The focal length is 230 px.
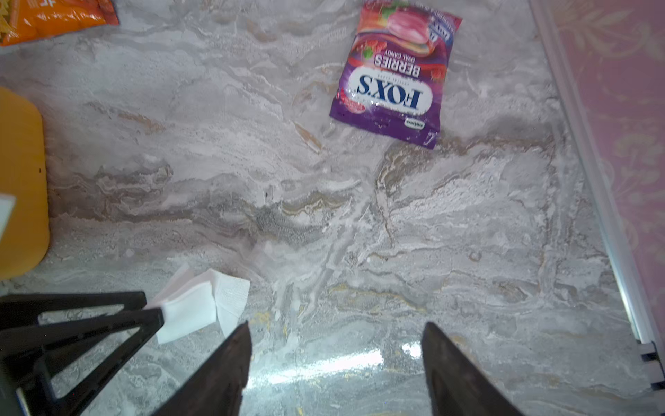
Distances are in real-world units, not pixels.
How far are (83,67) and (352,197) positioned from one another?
41.5 centimetres

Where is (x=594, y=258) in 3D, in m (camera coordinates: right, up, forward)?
(0.305, -0.059, 0.271)

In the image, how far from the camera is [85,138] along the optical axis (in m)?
0.315

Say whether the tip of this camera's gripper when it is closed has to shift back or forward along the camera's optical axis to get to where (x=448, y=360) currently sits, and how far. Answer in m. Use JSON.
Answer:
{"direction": "back", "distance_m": 0.020}

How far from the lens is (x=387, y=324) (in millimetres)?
273

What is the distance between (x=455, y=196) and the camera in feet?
0.938

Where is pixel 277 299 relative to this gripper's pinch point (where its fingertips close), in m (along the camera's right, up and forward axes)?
(-0.066, -0.056, 0.186)

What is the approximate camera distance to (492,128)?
11.55 inches

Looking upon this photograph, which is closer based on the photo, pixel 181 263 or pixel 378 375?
pixel 378 375

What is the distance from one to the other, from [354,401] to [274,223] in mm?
212

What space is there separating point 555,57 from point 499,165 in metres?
0.159

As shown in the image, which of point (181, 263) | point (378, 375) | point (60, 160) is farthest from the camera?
point (60, 160)

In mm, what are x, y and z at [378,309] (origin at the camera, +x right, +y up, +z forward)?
(54, -115, 275)

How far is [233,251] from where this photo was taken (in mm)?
290

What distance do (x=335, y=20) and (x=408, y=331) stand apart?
1.264ft

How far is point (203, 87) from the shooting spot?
12.48 inches

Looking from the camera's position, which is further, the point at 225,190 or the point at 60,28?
the point at 60,28

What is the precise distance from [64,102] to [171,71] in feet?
0.507

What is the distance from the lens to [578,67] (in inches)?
12.03

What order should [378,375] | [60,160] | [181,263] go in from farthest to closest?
[60,160] > [181,263] > [378,375]

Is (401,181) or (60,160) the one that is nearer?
(401,181)

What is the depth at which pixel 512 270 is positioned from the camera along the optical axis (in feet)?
0.896

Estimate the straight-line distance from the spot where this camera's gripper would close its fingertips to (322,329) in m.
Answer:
0.200

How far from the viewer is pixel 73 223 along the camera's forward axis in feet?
0.992

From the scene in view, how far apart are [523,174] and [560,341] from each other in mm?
181

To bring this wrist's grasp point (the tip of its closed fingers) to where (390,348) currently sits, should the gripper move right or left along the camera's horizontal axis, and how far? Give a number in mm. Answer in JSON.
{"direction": "right", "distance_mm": 66}

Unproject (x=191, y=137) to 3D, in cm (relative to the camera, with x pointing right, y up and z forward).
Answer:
(-18.7, 8.2, 30.9)
